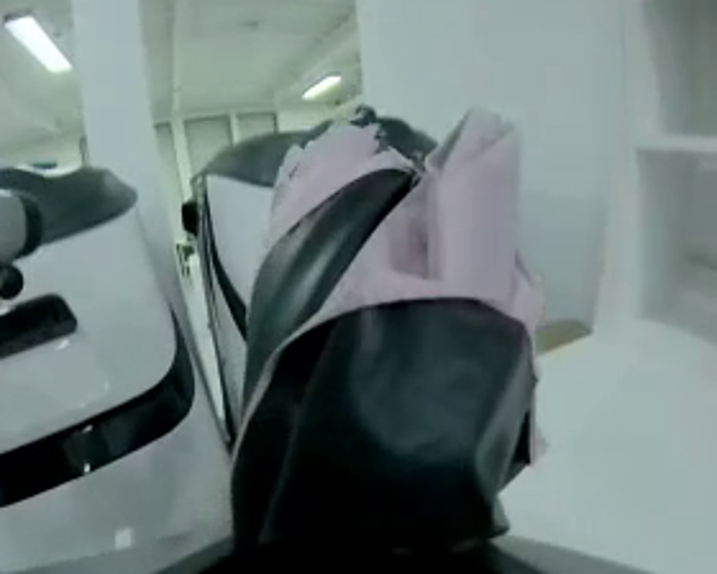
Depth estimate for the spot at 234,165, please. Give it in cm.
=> About 72.7 cm.
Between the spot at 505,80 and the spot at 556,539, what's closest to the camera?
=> The spot at 556,539.
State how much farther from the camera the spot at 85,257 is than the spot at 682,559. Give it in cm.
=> About 36.7 cm.
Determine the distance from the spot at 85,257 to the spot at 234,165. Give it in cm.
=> About 32.4 cm.
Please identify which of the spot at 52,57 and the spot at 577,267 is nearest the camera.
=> The spot at 577,267.
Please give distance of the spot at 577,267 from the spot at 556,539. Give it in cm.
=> About 67.6 cm.
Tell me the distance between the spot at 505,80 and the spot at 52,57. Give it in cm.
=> About 346.4 cm.
